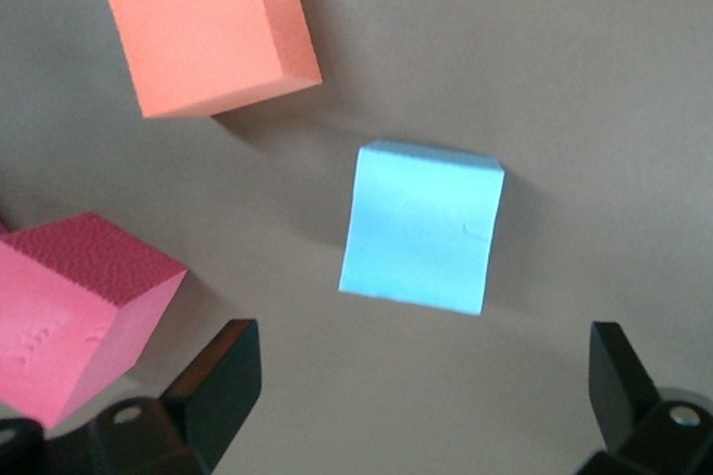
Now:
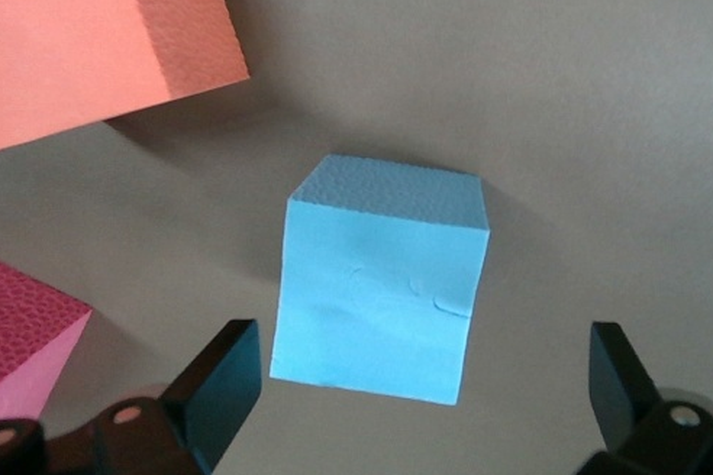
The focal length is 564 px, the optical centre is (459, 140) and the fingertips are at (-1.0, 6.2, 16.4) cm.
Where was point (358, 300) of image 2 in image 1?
[408, 228]
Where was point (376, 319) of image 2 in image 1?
[420, 242]
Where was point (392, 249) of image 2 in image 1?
[433, 188]
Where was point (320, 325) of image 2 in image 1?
[379, 247]
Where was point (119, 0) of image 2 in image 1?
[253, 10]
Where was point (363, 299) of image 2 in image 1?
[411, 226]
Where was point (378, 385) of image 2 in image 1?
[421, 296]
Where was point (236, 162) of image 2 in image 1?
[310, 149]
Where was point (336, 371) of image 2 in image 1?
[389, 284]
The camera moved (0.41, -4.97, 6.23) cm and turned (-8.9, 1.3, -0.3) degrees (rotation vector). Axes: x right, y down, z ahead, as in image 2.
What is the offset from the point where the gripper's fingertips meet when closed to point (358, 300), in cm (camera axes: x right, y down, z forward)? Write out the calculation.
In image 1: (408, 228)
Lens distortion: small
Corrected for the turn = (408, 228) rotated by (8.9, -1.3, 0.3) degrees = (396, 139)
Parallax in y = 139 − 300 = -161 px
Pixels from centre = 139 − 140 = -1 px
Depth = (focal length × move down − pixels from centre × move ahead) ÷ parallax = (564 × (-4.97) − (-1) × 6.23) ÷ (-161) = (-2803.08 − (-6.23)) ÷ (-161) = -2796.85 ÷ (-161) = 17.4 cm
Right of the camera = (x − centre x) × depth ÷ focal length = (358 − 459) × 17.4 ÷ 564 = -3.1 cm
Down from the camera = (y − centre y) × depth ÷ focal length = (300 − 140) × 17.4 ÷ 564 = 4.9 cm
Offset = (right, down, depth) − fingertips = (-3.1, 4.9, 17.4) − (-1.0, 6.2, 16.4) = (-2.1, -1.3, 1.0) cm
Would the fingertips close on that exact spot? maybe
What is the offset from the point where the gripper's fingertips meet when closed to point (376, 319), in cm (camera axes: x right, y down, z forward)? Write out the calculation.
In image 1: (420, 242)
Lens distortion: small
Corrected for the turn = (420, 242) rotated by (8.9, -1.3, 0.3) degrees = (408, 153)
Parallax in y = 153 − 319 = -166 px
Pixels from centre = 153 − 140 = 13 px
Depth = (focal length × move down − pixels from centre × move ahead) ÷ parallax = (564 × (-4.97) − 13 × 6.23) ÷ (-166) = (-2803.08 − 80.99) ÷ (-166) = -2884.07 ÷ (-166) = 17.4 cm
Right of the camera = (x − centre x) × depth ÷ focal length = (376 − 459) × 17.4 ÷ 564 = -2.6 cm
Down from the camera = (y − centre y) × depth ÷ focal length = (319 − 140) × 17.4 ÷ 564 = 5.5 cm
Offset = (right, down, depth) − fingertips = (-2.6, 5.5, 17.4) − (-1.0, 6.2, 16.4) = (-1.6, -0.7, 1.0) cm
Would the fingertips close on that exact spot? maybe
